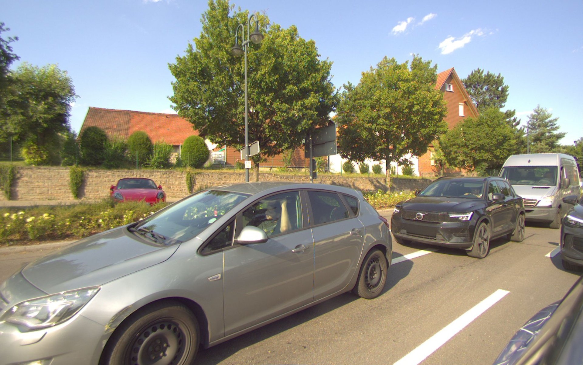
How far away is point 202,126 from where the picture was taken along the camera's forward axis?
45.1 feet

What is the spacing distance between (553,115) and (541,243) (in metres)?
46.3

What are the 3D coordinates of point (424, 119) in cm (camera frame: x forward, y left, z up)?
(1674, -761, 314)

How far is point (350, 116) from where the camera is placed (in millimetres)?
18221

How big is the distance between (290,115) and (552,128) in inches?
1833

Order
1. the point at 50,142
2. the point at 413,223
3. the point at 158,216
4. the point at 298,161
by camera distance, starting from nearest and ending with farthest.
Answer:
1. the point at 158,216
2. the point at 413,223
3. the point at 50,142
4. the point at 298,161

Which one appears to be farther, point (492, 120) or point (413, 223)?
point (492, 120)

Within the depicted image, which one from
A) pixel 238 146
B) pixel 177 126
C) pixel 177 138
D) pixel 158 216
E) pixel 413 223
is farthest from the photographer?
pixel 177 126

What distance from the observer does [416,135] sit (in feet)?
62.2

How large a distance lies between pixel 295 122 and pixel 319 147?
2683 mm

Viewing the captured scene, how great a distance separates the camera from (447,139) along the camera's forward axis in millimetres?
24691

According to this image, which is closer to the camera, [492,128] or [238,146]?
[238,146]

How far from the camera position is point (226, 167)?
84.7ft

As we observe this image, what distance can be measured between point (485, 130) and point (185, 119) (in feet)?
70.5

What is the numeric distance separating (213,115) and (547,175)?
1318cm

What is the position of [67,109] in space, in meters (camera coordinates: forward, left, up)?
(19.53, 14.24, 4.32)

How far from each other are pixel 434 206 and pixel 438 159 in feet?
101

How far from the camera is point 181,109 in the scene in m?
13.0

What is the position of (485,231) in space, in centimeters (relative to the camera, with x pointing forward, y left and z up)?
(600, -393, -101)

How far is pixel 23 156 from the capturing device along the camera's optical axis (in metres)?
18.9

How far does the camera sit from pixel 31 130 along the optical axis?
18021 mm

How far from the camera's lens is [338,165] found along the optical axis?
1200 inches

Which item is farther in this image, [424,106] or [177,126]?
[177,126]
